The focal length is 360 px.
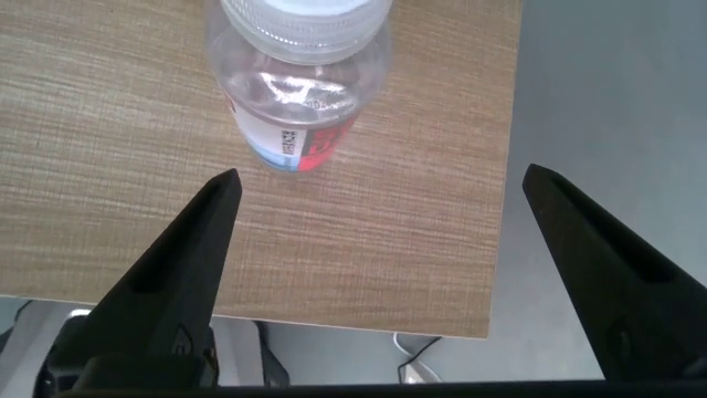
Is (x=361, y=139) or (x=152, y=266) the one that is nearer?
(x=152, y=266)

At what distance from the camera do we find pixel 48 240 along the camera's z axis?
0.229 meters

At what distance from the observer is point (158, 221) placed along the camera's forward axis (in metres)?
0.243

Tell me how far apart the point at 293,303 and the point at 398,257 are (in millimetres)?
85

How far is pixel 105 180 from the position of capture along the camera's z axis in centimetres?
23.8

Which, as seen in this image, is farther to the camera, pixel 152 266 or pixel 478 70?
pixel 478 70

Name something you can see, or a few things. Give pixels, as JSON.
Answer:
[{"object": "bottle", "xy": [295, 76]}]

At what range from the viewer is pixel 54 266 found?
22.9 cm

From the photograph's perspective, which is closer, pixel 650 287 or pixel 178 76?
pixel 650 287

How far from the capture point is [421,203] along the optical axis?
281mm

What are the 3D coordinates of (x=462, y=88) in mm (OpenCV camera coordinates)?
(90, -89, 294)

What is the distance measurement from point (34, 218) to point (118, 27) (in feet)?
0.455

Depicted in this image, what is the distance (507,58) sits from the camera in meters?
0.305

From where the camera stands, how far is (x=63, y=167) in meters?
0.234

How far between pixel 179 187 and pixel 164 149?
0.092 feet

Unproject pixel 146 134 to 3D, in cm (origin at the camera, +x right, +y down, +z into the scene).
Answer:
(-14.1, -4.3, 24.5)

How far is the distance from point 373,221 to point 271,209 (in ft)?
0.251

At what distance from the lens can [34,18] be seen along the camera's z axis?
9.31 inches
